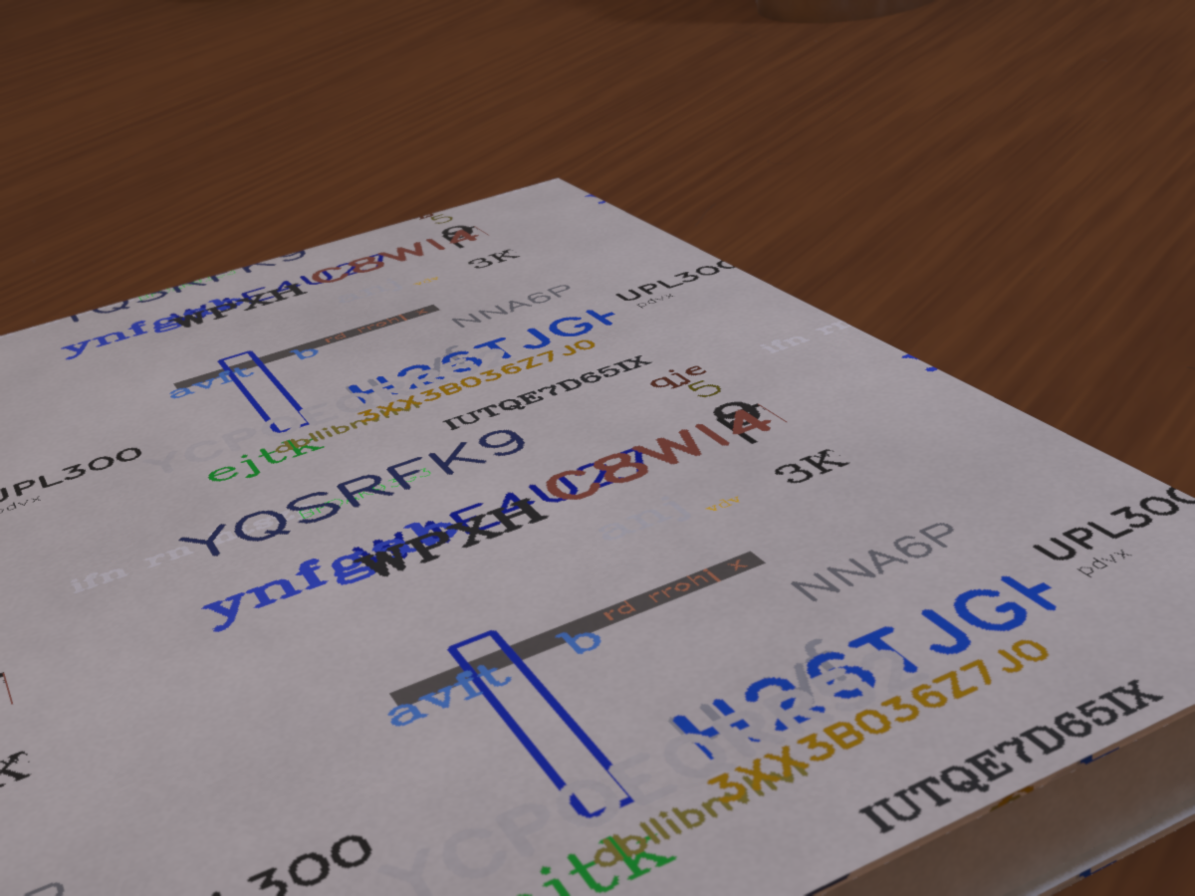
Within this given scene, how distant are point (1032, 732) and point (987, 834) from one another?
1.2 cm

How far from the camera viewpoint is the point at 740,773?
0.16 meters

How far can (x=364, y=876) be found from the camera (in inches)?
6.10

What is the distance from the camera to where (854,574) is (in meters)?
0.19

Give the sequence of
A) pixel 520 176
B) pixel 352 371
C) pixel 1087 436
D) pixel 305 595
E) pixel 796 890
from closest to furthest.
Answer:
pixel 796 890 → pixel 305 595 → pixel 1087 436 → pixel 352 371 → pixel 520 176

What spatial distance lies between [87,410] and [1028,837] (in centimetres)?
17.6

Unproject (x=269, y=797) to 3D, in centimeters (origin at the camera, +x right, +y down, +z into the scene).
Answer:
(-3.5, 3.7, 16.8)

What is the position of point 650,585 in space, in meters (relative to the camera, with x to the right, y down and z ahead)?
(0.007, 0.017, 0.195)

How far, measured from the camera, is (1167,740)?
16.5cm

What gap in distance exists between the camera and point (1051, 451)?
0.693 ft

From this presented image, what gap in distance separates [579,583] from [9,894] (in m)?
0.07

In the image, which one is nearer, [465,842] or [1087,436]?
[465,842]

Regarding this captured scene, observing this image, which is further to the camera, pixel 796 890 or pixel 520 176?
pixel 520 176

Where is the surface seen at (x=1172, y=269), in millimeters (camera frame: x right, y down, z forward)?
(110, -34, 299)

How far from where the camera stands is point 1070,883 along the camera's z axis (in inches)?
6.40

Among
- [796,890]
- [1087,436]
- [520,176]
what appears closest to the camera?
[796,890]

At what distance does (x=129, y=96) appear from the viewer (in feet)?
1.82

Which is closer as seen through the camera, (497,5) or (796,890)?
(796,890)

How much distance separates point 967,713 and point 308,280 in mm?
186

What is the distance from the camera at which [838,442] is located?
0.727ft

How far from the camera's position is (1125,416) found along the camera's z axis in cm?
25.0

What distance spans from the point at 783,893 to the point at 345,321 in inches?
6.70

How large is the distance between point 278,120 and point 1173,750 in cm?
39.1
